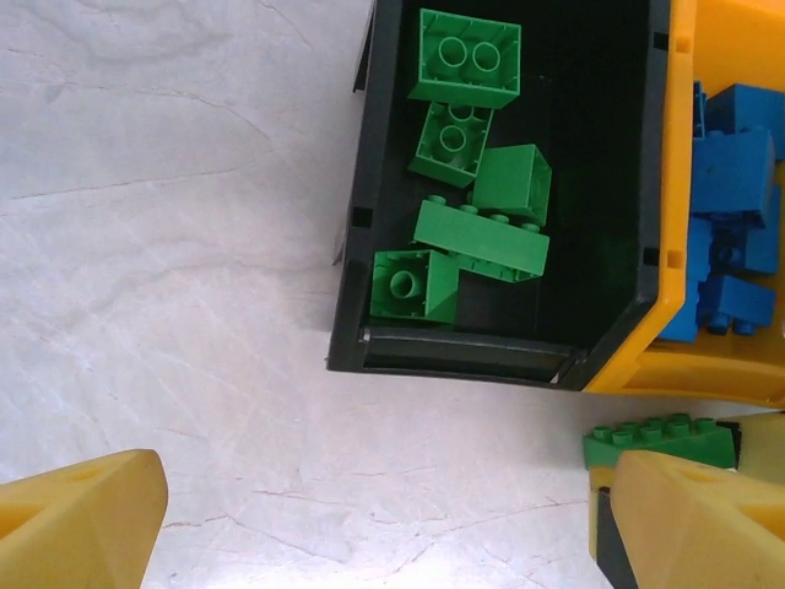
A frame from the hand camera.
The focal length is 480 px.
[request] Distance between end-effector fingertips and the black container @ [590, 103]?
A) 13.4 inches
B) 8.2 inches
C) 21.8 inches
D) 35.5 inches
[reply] B) 8.2 inches
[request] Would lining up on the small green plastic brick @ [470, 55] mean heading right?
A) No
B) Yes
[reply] B) Yes
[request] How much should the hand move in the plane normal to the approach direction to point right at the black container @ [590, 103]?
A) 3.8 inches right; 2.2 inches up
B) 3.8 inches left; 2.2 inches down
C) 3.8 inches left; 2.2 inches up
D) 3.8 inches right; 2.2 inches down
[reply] A) 3.8 inches right; 2.2 inches up
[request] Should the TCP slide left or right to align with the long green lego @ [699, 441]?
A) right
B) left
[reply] A) right
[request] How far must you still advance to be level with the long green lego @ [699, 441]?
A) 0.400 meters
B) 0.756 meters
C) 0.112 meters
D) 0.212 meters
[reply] C) 0.112 meters
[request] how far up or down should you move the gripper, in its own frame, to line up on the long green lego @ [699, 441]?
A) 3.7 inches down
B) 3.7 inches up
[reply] A) 3.7 inches down
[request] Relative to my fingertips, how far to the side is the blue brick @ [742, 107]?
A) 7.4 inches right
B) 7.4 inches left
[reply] A) 7.4 inches right
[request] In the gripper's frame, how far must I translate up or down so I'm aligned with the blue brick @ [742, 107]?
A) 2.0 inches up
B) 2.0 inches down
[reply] A) 2.0 inches up
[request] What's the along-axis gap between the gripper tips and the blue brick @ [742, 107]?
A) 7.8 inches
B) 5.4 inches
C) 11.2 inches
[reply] A) 7.8 inches
